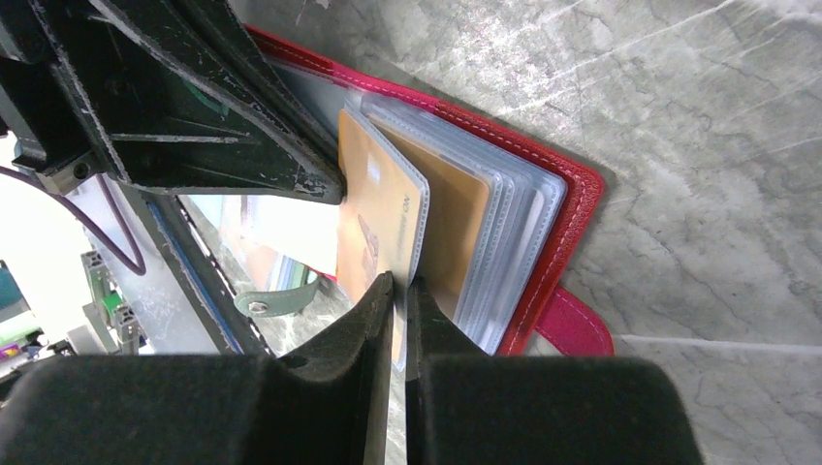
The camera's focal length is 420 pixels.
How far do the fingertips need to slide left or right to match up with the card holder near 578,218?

5.1 centimeters to the right

